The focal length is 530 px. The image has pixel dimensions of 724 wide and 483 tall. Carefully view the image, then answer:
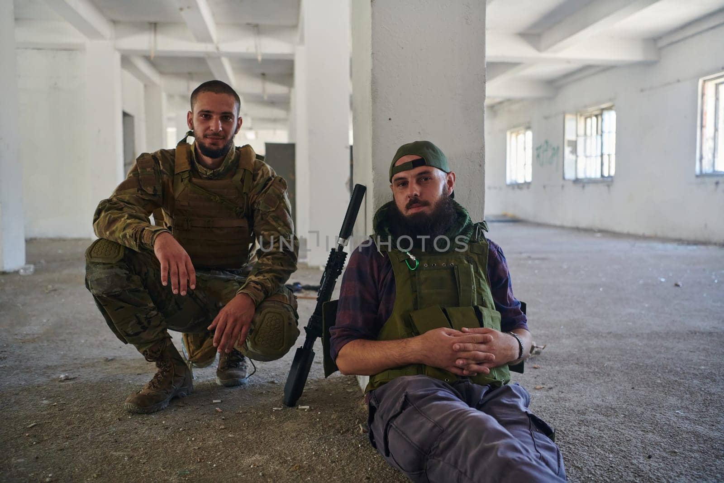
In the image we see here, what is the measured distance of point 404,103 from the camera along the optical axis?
200 cm

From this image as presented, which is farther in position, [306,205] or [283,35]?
[283,35]

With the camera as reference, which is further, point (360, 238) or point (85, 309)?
point (85, 309)

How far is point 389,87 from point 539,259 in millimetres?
5249

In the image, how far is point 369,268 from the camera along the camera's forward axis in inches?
64.1

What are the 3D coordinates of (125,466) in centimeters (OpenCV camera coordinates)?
(-72, 68, 160)

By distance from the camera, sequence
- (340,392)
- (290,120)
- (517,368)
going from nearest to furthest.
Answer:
1. (517,368)
2. (340,392)
3. (290,120)

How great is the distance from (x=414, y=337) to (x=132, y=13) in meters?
8.53

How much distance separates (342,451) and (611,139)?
11124 millimetres

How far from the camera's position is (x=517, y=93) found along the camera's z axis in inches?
508

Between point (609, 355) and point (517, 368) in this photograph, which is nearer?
point (517, 368)

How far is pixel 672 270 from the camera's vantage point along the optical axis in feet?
18.3

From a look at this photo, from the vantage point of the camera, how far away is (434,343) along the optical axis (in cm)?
145

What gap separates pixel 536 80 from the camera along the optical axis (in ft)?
42.3

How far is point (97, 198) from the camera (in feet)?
29.6

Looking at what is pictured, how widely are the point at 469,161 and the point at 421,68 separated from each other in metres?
0.40

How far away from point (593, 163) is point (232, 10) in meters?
8.29

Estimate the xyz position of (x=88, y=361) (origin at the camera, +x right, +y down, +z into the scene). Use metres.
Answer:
(-1.38, 0.60, 2.65)

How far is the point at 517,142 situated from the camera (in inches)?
616

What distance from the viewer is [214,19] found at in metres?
8.33

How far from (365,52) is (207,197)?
2.86 feet

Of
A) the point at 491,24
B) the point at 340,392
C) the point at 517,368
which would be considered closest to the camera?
the point at 517,368

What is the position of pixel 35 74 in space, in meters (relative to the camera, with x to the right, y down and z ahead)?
(-5.59, -2.85, 9.01)
